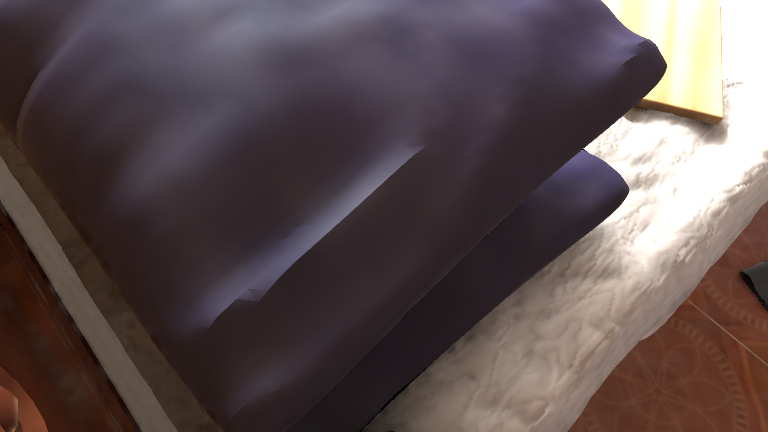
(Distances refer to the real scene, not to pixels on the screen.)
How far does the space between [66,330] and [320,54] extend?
287 mm

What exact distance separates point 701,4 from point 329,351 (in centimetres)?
70.9

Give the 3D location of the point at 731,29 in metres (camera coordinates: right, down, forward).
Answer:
(0.464, -0.249, 0.685)

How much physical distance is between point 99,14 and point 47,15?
0.049m

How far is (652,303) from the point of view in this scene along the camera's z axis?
0.501m

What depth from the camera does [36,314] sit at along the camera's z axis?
15.62 inches

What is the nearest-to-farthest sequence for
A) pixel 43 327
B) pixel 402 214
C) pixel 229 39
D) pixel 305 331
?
pixel 305 331
pixel 402 214
pixel 229 39
pixel 43 327

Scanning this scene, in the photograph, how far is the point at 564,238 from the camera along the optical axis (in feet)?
1.485

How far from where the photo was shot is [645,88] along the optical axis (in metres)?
0.387

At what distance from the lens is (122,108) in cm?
30.0

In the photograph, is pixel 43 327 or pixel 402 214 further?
pixel 43 327

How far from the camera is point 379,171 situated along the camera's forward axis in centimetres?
29.5

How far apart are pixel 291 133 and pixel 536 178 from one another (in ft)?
0.536

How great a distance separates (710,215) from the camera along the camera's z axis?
0.541 meters

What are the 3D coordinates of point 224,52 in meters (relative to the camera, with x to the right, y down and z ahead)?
(-0.096, -0.099, 0.310)

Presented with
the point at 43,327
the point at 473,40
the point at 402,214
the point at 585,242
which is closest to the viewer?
the point at 402,214

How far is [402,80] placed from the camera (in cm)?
31.3

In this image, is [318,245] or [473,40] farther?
[473,40]

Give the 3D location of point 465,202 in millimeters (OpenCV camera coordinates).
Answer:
(48, -8, 303)

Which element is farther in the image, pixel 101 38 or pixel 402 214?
pixel 101 38

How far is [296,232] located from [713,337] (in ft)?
3.732

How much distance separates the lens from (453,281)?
416 millimetres

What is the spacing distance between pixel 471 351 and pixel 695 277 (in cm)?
26.8
